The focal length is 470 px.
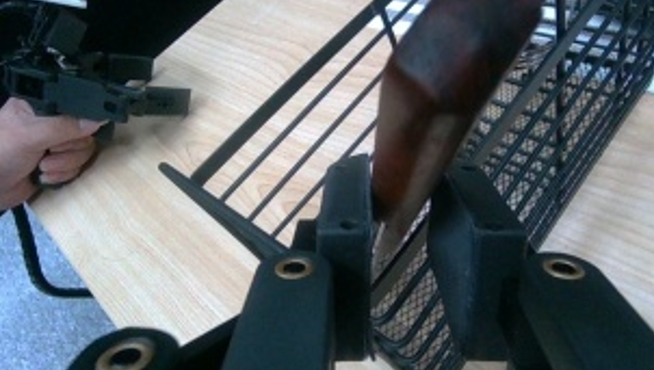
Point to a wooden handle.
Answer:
(453, 78)

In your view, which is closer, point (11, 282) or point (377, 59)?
point (377, 59)

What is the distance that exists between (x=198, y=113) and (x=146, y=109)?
1.81 inches

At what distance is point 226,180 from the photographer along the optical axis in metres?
0.354

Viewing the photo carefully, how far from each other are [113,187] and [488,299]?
0.384 m

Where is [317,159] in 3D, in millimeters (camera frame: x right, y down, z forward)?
(-6, -18, 331)

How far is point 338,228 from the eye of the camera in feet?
0.252

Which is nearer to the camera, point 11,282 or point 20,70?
point 20,70

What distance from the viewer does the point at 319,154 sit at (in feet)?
1.093

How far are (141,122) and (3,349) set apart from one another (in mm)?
1178

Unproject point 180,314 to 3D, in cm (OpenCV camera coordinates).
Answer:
(-9.0, 8.0, 29.7)

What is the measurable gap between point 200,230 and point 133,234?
0.060m

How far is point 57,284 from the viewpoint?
4.398ft

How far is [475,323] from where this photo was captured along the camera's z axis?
7.8 centimetres

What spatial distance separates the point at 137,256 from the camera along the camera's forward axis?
0.343m

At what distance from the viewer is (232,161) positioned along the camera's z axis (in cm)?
36.4

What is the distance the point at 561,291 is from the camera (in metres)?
0.064

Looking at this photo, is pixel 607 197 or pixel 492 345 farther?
pixel 607 197
